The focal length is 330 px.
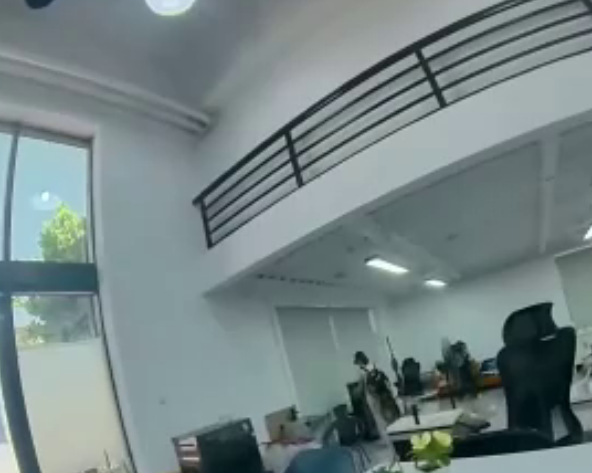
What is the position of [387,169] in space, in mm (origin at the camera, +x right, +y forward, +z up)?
(714, 2709, 559)

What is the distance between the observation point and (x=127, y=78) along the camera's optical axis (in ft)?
13.304

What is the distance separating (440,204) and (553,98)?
66.88 inches

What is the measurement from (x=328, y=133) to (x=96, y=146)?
2.657 meters

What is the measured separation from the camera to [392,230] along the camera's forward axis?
13.079ft

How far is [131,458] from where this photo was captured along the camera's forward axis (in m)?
2.697

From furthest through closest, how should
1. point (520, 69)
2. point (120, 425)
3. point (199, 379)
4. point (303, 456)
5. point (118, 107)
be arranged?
1. point (118, 107)
2. point (199, 379)
3. point (120, 425)
4. point (520, 69)
5. point (303, 456)

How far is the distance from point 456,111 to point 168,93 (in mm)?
3601

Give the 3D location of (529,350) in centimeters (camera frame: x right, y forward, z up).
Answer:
(103.1, 119.8, -44.0)

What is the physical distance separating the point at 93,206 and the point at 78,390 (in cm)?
196.2

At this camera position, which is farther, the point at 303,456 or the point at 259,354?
the point at 259,354

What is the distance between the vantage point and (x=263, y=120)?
4.087 m

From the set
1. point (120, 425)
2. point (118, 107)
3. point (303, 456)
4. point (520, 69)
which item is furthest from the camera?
point (118, 107)

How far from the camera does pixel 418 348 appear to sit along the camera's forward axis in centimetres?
562.6

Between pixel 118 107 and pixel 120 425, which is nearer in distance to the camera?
pixel 120 425

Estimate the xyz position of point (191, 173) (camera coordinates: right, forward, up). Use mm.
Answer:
(-1392, 4642, 873)

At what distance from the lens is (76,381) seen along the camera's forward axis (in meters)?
2.812

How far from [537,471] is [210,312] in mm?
3771

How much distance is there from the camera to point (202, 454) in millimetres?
2219

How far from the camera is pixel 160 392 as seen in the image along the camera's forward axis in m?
3.023

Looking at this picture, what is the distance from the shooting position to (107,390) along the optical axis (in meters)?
2.947

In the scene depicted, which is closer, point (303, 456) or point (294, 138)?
point (303, 456)

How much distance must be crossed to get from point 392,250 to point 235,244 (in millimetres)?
2057
